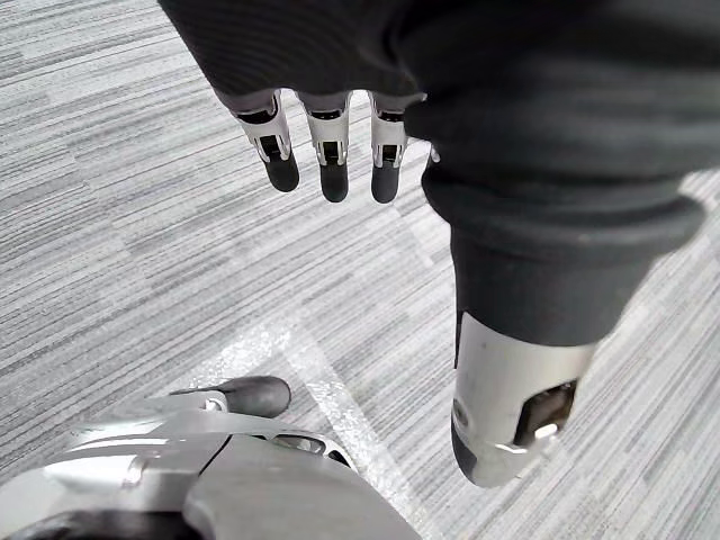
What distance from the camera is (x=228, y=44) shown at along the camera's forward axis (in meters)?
0.074

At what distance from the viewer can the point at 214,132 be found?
0.618 meters

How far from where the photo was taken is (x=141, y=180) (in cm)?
56.6

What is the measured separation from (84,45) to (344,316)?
67.1 centimetres

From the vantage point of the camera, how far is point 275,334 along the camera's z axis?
56.3cm

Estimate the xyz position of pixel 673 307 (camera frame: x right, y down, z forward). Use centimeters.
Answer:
(72.0, 6.5, 80.6)

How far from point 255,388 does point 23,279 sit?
14.76 inches

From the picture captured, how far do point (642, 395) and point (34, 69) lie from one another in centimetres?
130.4

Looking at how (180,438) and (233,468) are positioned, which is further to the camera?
(180,438)

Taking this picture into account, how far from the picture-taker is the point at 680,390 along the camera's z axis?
750mm

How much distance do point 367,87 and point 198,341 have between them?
1.785 feet

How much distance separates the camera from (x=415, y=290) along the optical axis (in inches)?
25.15

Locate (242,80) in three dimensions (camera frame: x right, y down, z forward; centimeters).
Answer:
(-3.2, -5.0, 8.5)

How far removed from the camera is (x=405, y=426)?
1.906 feet

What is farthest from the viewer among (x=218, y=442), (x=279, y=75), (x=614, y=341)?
(x=614, y=341)

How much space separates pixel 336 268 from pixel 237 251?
17.1 centimetres

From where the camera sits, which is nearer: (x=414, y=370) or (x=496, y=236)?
(x=496, y=236)

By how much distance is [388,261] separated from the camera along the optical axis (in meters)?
0.641

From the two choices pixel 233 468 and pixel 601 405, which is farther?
pixel 601 405

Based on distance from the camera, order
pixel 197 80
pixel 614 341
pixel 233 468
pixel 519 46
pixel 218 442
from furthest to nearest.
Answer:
pixel 614 341 > pixel 197 80 > pixel 218 442 > pixel 233 468 > pixel 519 46

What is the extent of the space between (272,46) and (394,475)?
0.618m

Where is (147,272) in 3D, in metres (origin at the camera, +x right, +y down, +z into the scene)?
(-0.349, -0.012, 0.537)

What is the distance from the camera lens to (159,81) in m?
0.617
